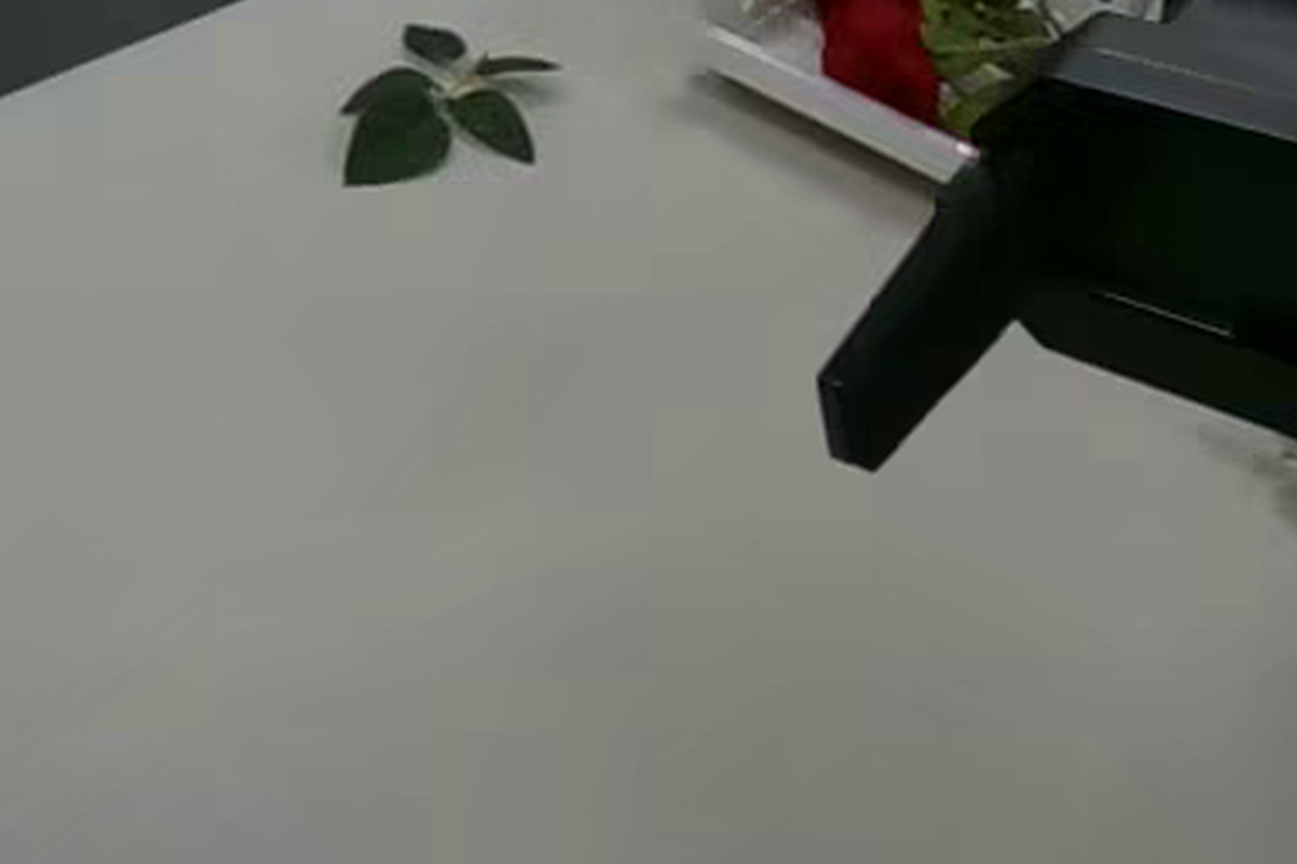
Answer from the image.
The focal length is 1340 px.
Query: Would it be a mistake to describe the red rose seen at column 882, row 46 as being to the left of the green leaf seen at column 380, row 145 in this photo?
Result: yes
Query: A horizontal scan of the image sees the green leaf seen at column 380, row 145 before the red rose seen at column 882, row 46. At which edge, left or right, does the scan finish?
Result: right
